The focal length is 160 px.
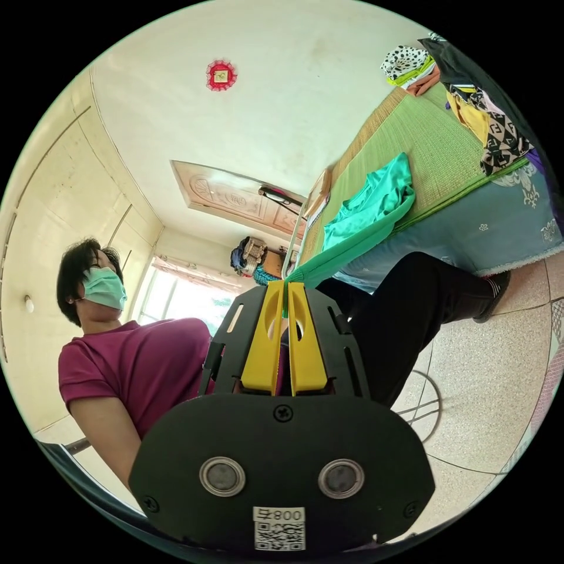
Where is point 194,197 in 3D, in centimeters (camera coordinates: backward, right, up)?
(-219.7, -144.3, 143.2)

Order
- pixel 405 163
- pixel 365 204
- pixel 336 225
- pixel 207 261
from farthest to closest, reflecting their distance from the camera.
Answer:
pixel 207 261, pixel 336 225, pixel 365 204, pixel 405 163

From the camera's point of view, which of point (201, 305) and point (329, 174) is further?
point (201, 305)

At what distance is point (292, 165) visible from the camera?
130.0cm

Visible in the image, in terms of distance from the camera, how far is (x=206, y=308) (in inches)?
135.38

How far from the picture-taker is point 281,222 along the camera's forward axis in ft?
7.815

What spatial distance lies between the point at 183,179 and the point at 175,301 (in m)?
2.673

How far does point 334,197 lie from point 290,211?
94.0cm

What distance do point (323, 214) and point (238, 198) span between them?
1435mm

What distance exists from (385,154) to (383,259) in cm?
50.5

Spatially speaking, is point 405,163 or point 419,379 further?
point 419,379

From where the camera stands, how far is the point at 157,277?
130.92 inches

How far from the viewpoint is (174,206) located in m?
2.390

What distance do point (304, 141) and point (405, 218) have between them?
1.215 meters

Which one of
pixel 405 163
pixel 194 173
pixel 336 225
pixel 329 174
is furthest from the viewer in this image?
pixel 194 173

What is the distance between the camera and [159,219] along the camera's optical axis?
9.603 feet

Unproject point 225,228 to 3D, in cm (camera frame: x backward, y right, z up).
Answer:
(-284.5, -108.8, 107.7)

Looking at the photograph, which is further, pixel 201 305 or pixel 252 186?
pixel 201 305

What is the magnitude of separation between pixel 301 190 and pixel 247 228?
1.309 meters

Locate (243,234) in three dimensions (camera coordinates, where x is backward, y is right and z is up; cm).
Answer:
(-289.8, -74.3, 96.0)

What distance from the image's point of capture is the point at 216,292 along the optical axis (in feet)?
11.456

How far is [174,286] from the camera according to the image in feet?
11.067

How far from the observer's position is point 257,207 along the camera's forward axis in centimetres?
214.5
